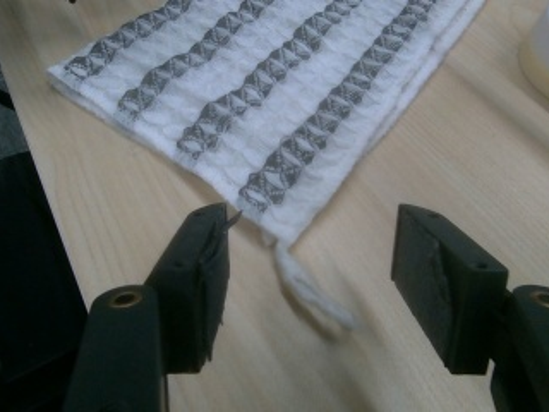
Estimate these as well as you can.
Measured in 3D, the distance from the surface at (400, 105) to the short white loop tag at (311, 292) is 3.8 in.
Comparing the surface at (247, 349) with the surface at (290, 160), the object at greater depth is the surface at (290, 160).
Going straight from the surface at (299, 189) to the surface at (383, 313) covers 2.1 in.
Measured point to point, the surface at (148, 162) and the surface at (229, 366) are 3.4 in apart.
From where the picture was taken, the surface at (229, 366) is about 4.5 in away.
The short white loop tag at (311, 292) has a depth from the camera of 4.9 in.
